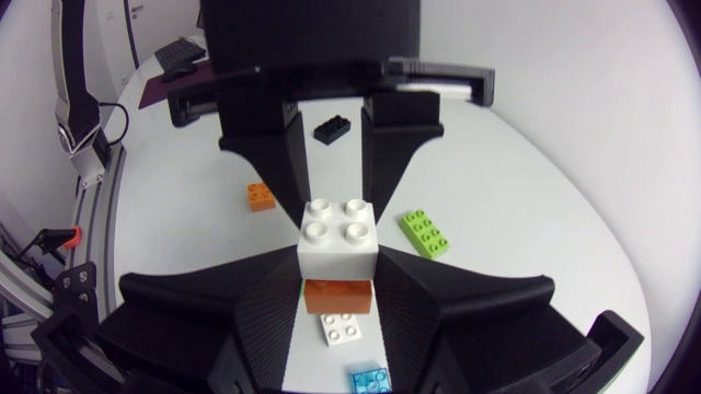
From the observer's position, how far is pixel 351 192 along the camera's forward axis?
0.340 m

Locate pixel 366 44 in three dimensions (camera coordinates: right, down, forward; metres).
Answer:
(0.005, -0.026, 0.041)

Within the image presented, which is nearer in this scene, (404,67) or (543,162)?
(404,67)

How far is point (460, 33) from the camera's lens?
579mm

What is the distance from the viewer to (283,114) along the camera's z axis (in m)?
0.097

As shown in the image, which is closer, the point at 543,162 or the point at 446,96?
the point at 446,96

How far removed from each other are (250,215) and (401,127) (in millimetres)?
253

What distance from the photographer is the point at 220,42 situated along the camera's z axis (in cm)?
3.8

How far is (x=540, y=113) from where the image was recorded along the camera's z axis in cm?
46.2

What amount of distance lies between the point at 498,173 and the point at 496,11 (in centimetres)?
45.2

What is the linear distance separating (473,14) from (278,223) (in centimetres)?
72.3

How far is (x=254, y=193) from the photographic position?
0.296 m

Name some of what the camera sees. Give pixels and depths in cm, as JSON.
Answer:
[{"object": "orange brick", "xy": [341, 294], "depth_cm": 10.4}]

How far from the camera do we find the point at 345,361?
0.192m

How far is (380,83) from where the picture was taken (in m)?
0.094

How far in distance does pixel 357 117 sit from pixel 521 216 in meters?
0.354

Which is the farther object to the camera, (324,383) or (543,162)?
(543,162)

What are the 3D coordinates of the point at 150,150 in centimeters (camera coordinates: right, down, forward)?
(-35.9, -6.4, 36.7)
